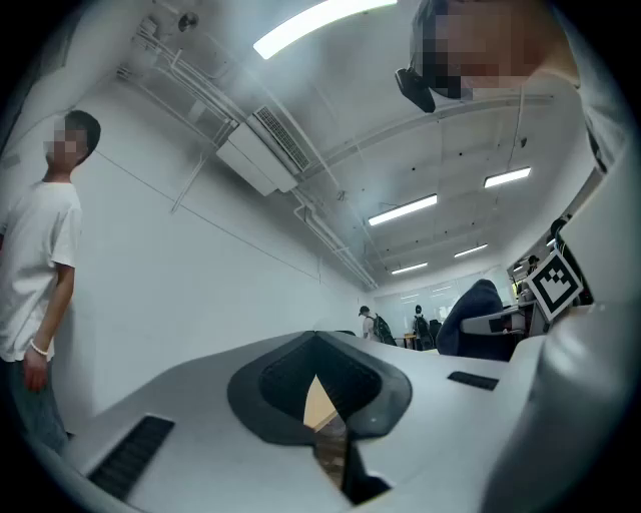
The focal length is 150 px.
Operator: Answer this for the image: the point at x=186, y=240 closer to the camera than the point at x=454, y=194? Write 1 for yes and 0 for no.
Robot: 1
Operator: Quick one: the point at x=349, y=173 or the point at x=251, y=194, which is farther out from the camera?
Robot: point at x=349, y=173
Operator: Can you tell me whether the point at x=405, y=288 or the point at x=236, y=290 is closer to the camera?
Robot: point at x=236, y=290
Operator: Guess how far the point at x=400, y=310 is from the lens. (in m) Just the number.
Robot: 5.47
